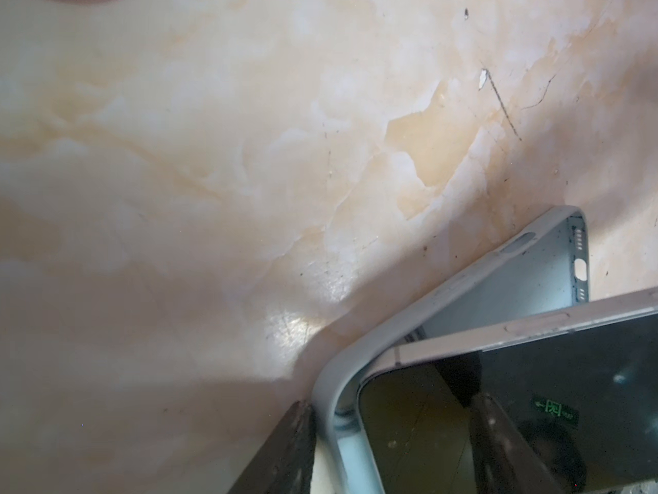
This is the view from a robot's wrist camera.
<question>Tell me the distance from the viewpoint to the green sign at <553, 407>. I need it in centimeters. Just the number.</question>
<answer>9.3</answer>
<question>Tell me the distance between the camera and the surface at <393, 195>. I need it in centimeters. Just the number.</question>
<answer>10.7</answer>
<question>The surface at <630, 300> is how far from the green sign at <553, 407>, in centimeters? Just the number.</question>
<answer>3.7</answer>
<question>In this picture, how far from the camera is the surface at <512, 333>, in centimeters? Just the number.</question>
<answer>8.9</answer>
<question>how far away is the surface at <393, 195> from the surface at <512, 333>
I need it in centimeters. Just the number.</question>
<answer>5.2</answer>
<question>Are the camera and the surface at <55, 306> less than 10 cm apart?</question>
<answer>yes</answer>
